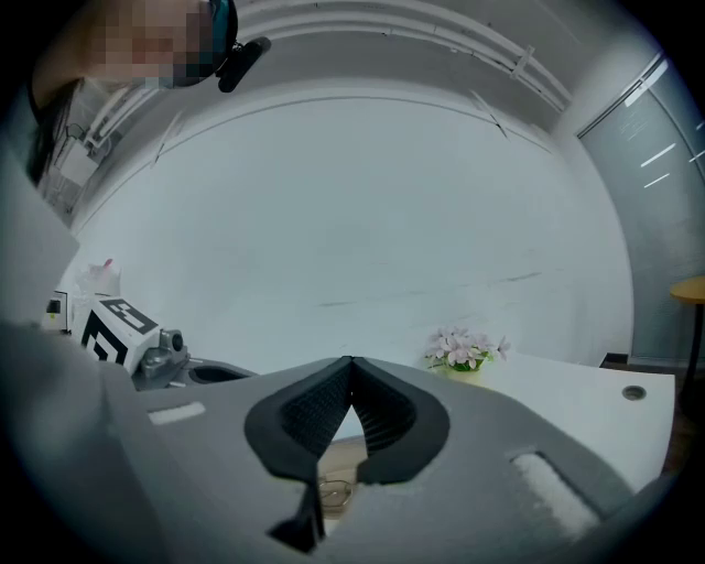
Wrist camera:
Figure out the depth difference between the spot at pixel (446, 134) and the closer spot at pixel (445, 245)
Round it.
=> How much farther the spot at pixel (446, 134) is than the spot at pixel (445, 245) from the camera: 9 centimetres.
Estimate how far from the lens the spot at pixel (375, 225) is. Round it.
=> From where the picture was taken, the spot at pixel (375, 225) is about 53 centimetres away.
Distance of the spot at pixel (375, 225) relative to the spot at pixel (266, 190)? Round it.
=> Going straight from the spot at pixel (266, 190) to the spot at pixel (375, 225) covers 43 centimetres.
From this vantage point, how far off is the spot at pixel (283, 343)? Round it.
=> The spot at pixel (283, 343) sits 47 centimetres from the camera.
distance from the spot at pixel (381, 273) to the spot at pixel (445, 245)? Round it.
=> A string stretched from the spot at pixel (381, 273) to the spot at pixel (445, 245) would measure 25 centimetres.
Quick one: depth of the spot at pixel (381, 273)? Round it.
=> The depth of the spot at pixel (381, 273) is 51 centimetres.
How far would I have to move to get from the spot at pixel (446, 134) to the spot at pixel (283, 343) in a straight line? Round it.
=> A string stretched from the spot at pixel (446, 134) to the spot at pixel (283, 343) would measure 115 centimetres.
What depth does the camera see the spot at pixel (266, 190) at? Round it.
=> The distance from the camera to the spot at pixel (266, 190) is 54 centimetres.
